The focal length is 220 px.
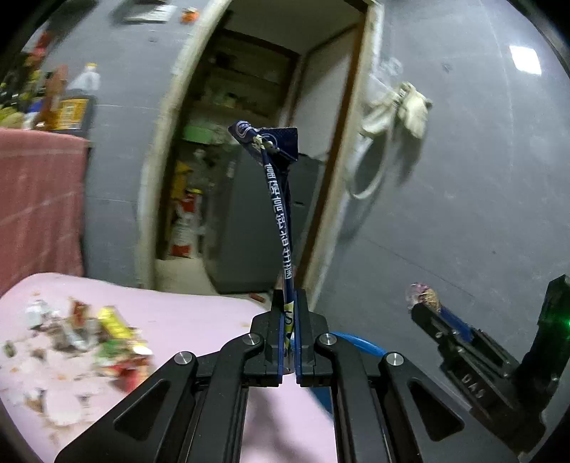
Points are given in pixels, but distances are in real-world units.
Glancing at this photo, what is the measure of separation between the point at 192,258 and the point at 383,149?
145.2 centimetres

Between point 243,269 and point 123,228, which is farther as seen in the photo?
point 243,269

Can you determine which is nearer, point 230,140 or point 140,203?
point 140,203

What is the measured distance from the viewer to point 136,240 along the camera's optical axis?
1.936 ft

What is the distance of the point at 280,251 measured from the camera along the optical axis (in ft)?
4.18

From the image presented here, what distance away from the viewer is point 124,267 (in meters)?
0.59

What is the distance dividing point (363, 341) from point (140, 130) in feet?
2.73

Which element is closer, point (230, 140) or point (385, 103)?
point (385, 103)

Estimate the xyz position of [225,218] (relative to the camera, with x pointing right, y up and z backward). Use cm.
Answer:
(-31.5, 11.2, -108.8)

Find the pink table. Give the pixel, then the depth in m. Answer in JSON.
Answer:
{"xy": [200, 313], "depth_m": 0.286}

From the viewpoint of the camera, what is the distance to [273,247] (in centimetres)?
124.8

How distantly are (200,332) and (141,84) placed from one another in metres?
0.70

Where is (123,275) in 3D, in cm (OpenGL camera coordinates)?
(-56.6, -12.2, -59.4)

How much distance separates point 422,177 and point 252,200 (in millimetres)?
798

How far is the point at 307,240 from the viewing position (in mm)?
1020

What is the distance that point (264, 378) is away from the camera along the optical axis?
6.1 cm

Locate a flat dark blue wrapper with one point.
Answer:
(277,199)

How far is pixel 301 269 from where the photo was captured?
1041 millimetres

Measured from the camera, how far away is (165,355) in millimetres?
192
